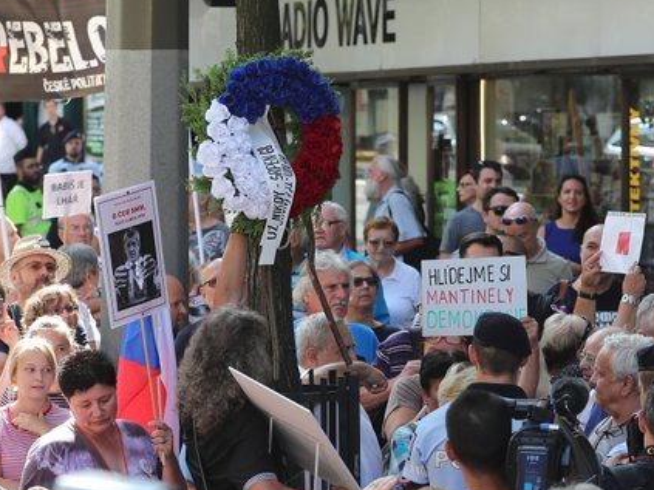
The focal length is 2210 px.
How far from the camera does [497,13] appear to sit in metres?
18.8

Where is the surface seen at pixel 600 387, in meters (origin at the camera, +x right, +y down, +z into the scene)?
(1.01, 0.52, 8.12)

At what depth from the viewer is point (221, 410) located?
7.85 meters

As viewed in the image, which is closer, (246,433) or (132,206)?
(246,433)

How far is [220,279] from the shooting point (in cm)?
921

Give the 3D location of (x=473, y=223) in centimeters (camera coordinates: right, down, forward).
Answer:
(103, -15, 1552)

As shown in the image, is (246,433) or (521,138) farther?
(521,138)

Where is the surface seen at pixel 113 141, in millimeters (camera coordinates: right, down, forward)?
(-1215, -590, 12624)

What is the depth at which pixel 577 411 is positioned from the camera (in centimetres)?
869

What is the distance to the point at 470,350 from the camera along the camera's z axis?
8.27m

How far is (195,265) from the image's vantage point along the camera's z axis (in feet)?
46.9

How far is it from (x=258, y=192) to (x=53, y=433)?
1305 mm

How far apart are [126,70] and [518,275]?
3497mm

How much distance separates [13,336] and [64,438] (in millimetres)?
2753

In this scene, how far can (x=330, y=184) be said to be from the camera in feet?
30.0

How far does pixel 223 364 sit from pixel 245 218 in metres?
1.24

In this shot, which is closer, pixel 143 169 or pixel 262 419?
pixel 262 419

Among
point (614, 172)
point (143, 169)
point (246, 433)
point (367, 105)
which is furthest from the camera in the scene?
point (367, 105)

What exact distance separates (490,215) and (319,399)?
234 inches

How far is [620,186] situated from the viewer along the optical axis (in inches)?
697

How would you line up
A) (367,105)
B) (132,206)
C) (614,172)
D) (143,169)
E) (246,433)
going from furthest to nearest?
1. (367,105)
2. (614,172)
3. (143,169)
4. (132,206)
5. (246,433)

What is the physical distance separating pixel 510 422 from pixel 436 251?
45.1ft

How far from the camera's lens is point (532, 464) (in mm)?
6483
